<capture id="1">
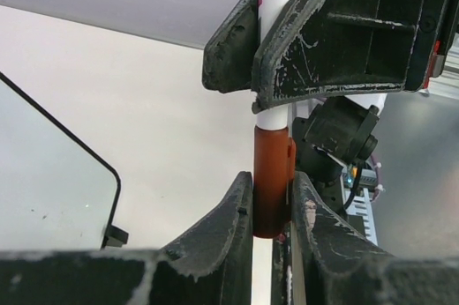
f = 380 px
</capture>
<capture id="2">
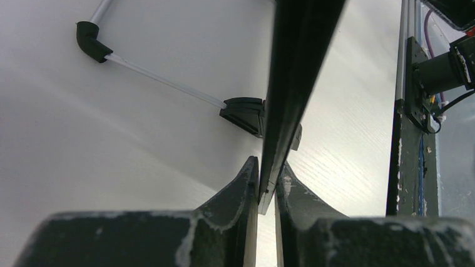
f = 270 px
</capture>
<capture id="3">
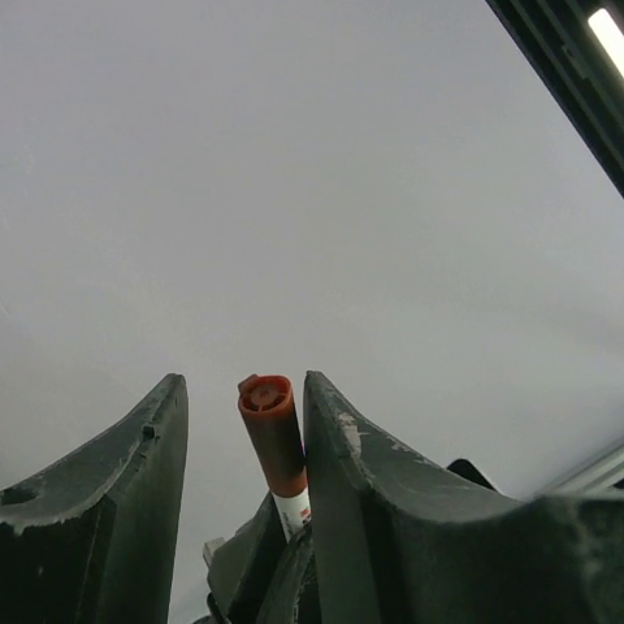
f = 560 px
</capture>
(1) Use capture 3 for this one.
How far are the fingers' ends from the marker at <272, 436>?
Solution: 1.1 inches
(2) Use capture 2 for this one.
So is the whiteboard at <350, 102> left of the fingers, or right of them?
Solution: right
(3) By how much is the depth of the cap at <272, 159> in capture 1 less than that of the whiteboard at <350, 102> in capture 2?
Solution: 8.3 inches
